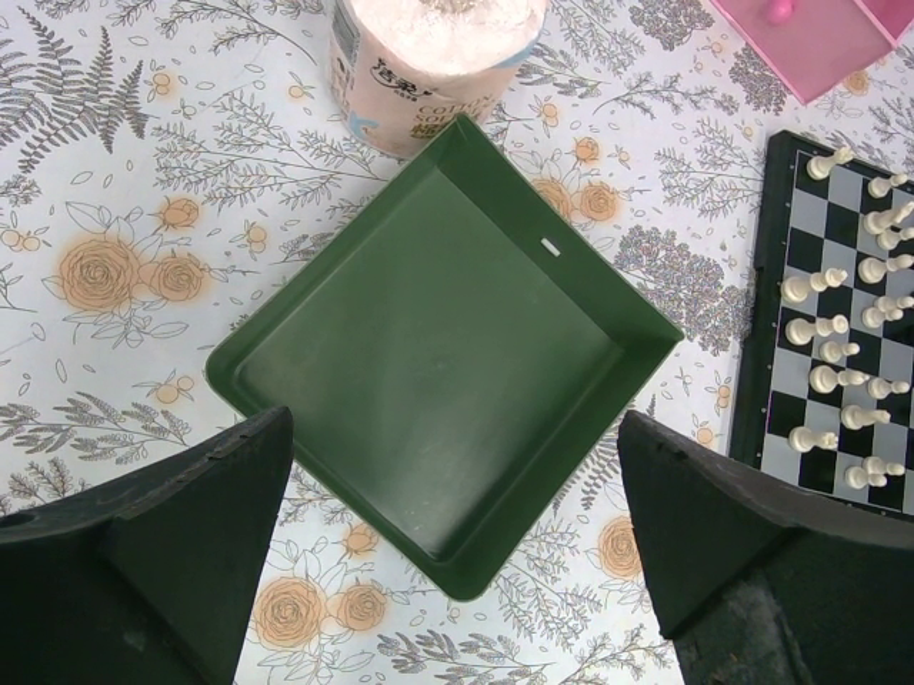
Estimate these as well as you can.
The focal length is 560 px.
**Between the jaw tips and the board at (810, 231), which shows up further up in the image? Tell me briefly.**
The board at (810, 231) is further up in the image.

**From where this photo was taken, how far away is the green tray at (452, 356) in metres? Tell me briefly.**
That's 0.354 m.

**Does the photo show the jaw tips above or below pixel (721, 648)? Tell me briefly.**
In the photo, the jaw tips are above pixel (721, 648).

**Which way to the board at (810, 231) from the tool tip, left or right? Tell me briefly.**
Right, I think.

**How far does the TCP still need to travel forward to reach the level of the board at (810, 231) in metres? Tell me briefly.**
Roughly 0.259 m ahead of the tips.

